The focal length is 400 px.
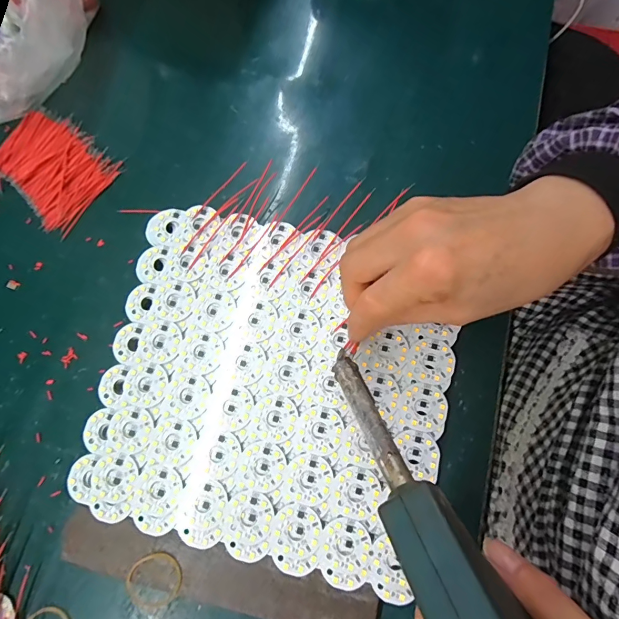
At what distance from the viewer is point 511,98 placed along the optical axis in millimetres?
332

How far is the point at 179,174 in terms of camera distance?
1.093 ft

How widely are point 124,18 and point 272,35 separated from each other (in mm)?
139

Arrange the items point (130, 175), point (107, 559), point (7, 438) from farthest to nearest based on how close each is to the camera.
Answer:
1. point (130, 175)
2. point (7, 438)
3. point (107, 559)

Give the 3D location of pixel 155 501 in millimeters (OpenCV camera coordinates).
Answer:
(-100, 124, 254)

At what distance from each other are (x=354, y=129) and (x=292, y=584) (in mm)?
335

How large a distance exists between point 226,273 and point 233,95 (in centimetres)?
16.8

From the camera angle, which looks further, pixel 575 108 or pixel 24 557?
pixel 575 108

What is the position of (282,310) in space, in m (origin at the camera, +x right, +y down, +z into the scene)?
(-0.019, 0.001, 0.283)

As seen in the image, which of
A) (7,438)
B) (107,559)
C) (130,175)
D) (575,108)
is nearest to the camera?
(107,559)

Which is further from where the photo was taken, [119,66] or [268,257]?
[119,66]

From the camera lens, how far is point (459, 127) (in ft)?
1.08

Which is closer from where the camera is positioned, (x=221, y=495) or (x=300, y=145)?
(x=221, y=495)

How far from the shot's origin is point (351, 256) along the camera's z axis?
0.767ft

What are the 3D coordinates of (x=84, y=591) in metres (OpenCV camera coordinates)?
(-0.146, 0.184, 0.255)

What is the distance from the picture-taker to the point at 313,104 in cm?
33.9

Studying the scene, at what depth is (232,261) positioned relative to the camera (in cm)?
29.4

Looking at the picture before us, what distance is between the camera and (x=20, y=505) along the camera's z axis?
269mm

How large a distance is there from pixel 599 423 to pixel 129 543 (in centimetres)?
29.8

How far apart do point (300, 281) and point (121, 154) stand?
0.19 meters

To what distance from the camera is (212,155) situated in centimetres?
33.7

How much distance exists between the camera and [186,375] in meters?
0.27

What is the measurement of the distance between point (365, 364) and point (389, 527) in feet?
0.38
